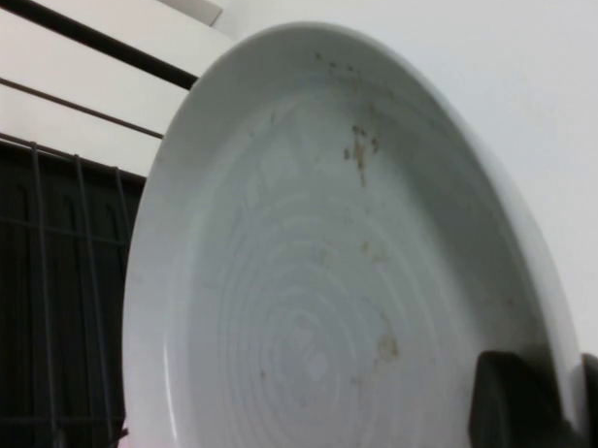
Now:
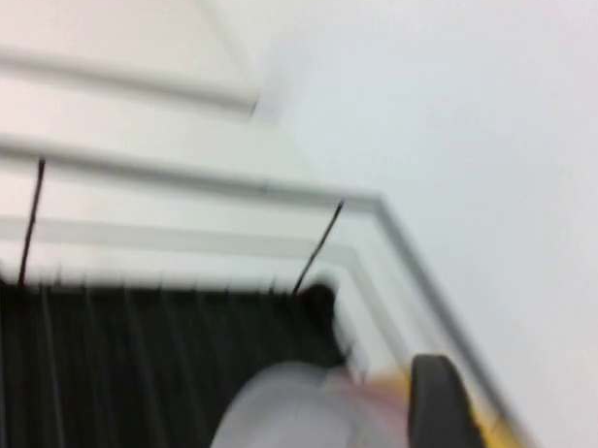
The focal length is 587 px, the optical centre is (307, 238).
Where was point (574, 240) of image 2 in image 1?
[531, 192]
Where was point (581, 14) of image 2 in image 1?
out of view
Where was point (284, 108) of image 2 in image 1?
out of view
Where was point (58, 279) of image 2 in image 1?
out of view
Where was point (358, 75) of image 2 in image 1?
out of view
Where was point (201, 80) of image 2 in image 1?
out of view
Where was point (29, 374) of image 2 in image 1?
out of view
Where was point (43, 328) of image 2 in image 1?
out of view
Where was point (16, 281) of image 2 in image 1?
out of view
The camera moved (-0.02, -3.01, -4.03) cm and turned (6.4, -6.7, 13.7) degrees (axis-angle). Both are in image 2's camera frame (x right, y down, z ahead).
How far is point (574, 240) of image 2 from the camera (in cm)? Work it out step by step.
Match in image 1: (531, 192)
Lens distortion: small
Corrected for the turn = (531, 192) rotated by (-6.4, 6.7, -13.7) degrees = (600, 194)
Shift in y = 194 - 240 = -46 px
Pixels from centre = 194 - 238 = -44 px
Depth = (focal length * move down - pixels from centre * move ahead) / shift = (587 * (-3.01) - (-44) * (-4.03)) / (-46) = (-1766.87 - 177.32) / (-46) = -1944.19 / (-46) = 42.3 cm
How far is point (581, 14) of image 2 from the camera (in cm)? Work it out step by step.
Match in image 1: out of view, so can't triangulate
Estimated depth ~ 40.7 cm
